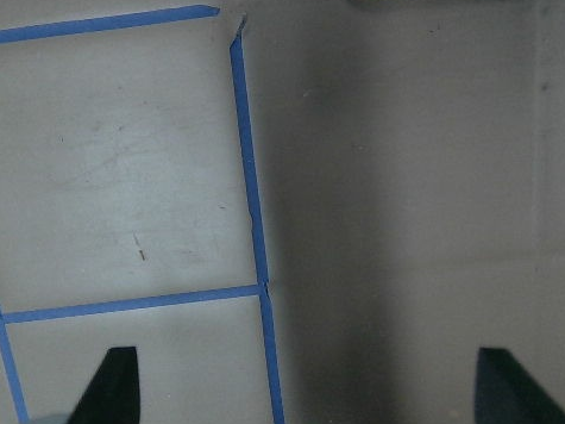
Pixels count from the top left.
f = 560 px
further back: the surface at (390, 33) or the surface at (548, 288)	The surface at (548, 288)
range to the surface at (221, 247)	48.7 cm
the surface at (22, 349) to the surface at (390, 33) straight line	42.6 cm
the surface at (548, 288) to the surface at (82, 44) dist	45.6 cm
camera depth of the surface at (82, 44)	42.8 cm
the surface at (541, 50) camera depth	45.3 cm
